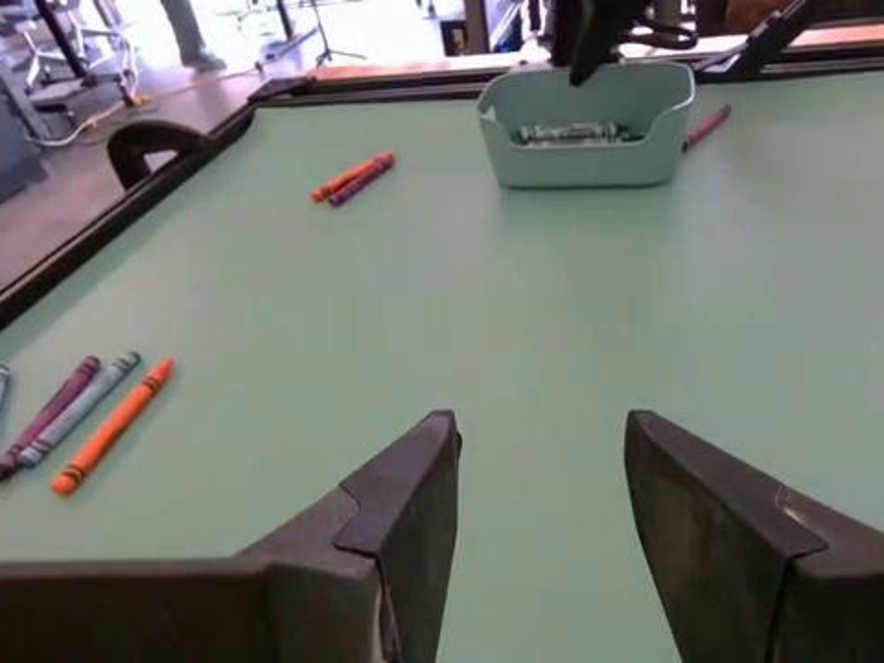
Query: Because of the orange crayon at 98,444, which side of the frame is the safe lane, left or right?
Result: right
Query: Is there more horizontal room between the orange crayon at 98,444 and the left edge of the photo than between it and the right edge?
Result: no
